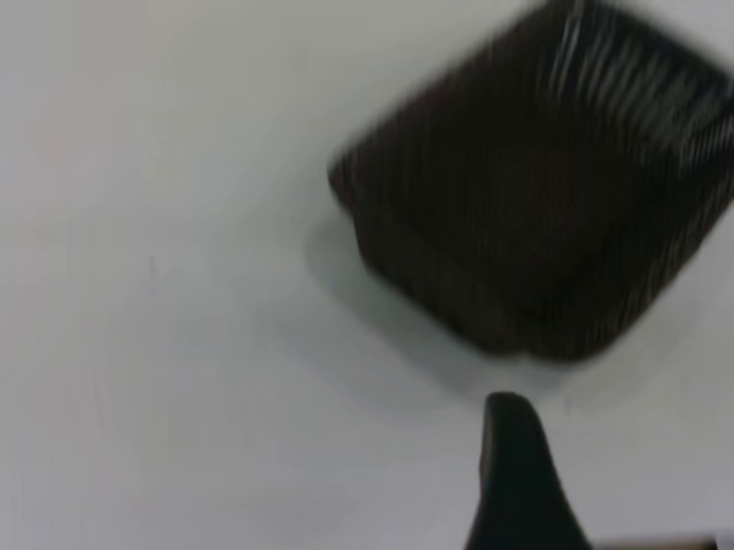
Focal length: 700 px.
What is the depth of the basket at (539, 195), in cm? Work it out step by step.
True size ≈ 26.2 cm
Edges: (430, 312), (655, 28)
Size in pixels = √((655 - 430)² + (312 - 28)²) = 362 px
Distance = focal length × true size / size in pixels = 700 × 26.2 / 362 = 50.7 cm
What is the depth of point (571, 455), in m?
0.45
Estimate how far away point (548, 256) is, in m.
0.51
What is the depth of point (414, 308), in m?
0.49
